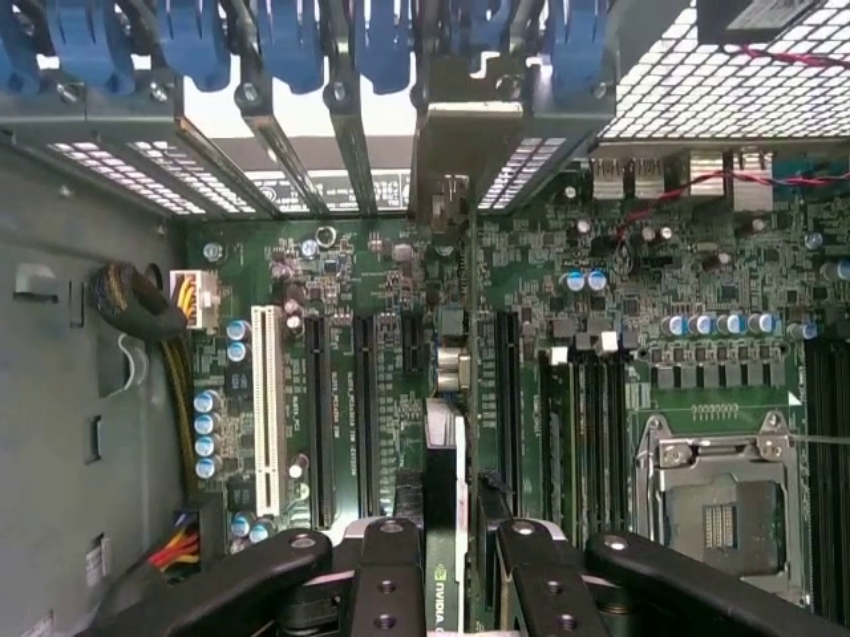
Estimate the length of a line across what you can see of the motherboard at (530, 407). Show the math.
True span ≈ 28.8 cm
Edge pixels: (196, 421), (840, 395)
Span in pixels = sqrt((840 - 196)^2 + (421 - 395)^2) = 645 px
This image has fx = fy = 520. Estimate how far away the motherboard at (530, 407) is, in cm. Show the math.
Depth = focal length * true span / span in pixels = 520 * 28.8 / 645 = 23.2 cm
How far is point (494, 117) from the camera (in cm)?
12.5
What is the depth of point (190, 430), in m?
0.22
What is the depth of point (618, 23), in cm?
11.9
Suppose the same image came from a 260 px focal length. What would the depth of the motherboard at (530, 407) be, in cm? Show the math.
Depth = focal length * true span / span in pixels = 260 * 28.8 / 645 = 11.6 cm
